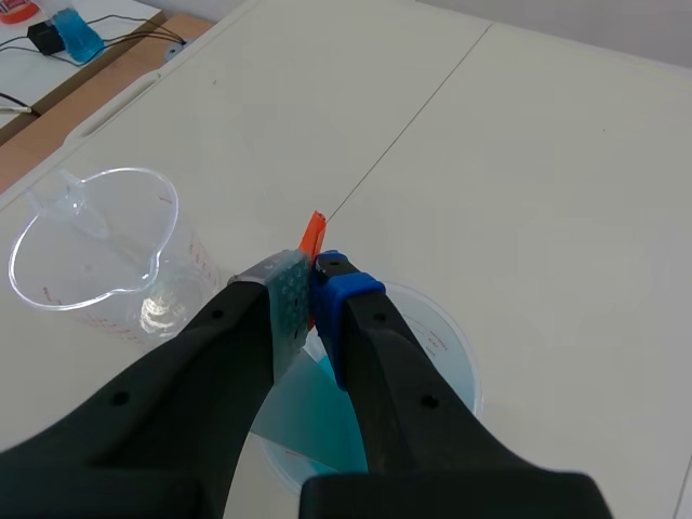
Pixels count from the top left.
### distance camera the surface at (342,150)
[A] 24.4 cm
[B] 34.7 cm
B

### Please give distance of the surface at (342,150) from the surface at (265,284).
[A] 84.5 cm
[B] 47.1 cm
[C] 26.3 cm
C

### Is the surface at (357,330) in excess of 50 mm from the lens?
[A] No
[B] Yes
B

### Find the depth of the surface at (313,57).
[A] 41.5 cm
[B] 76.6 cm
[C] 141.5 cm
A

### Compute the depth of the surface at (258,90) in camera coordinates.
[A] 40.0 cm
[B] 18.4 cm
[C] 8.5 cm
A

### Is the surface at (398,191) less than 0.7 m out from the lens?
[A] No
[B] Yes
B

